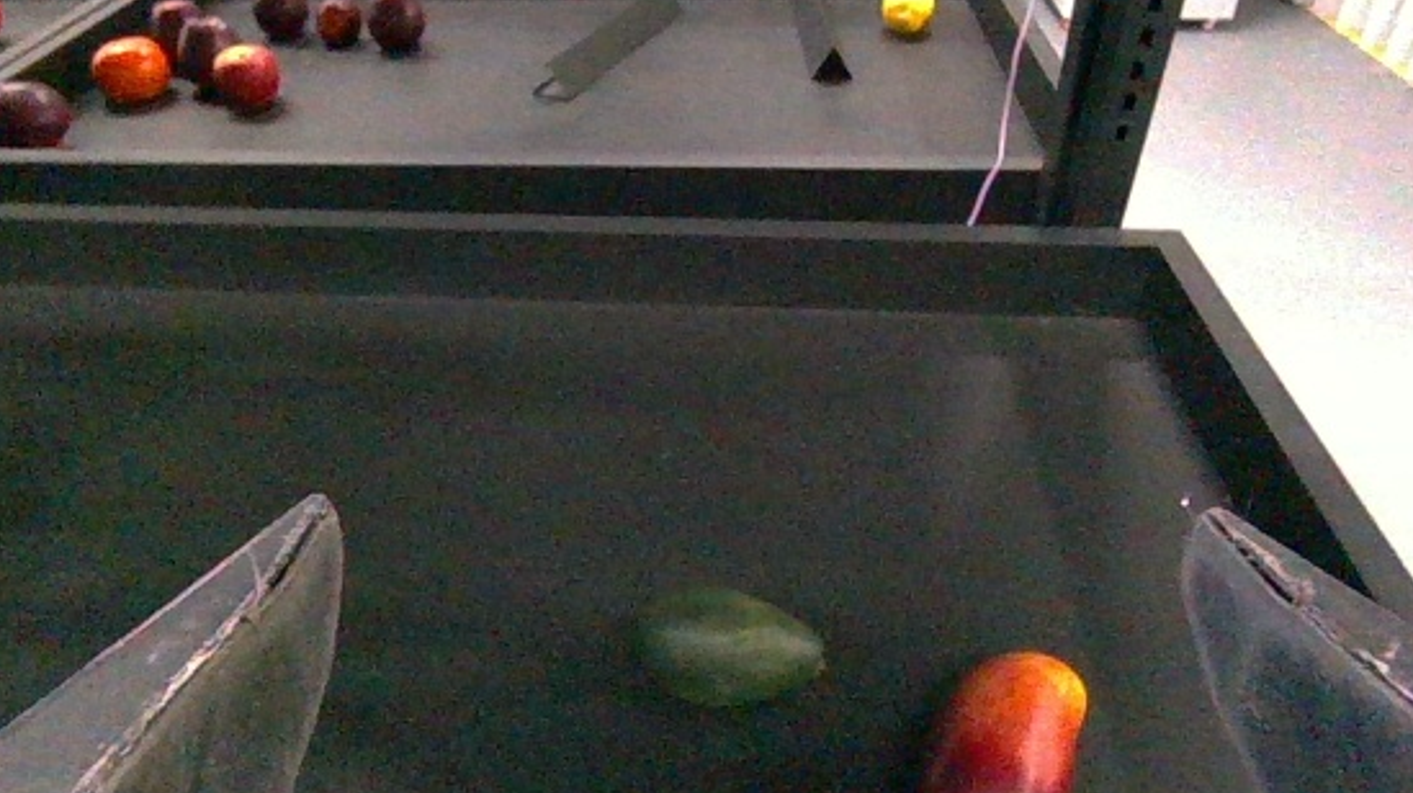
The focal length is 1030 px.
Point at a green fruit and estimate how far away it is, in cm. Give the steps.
Pixel: (719, 647)
Endpoints: (637, 647), (822, 647)
Apparent size = 822 - 637 = 185 px
Actual size ≈ 9.6 cm
Depth = focal length × actual size / apparent size = 1030 × 9.6 / 185 = 53.4 cm
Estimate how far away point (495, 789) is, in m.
0.495
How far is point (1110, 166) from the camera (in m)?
0.806
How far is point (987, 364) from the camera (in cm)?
78.2
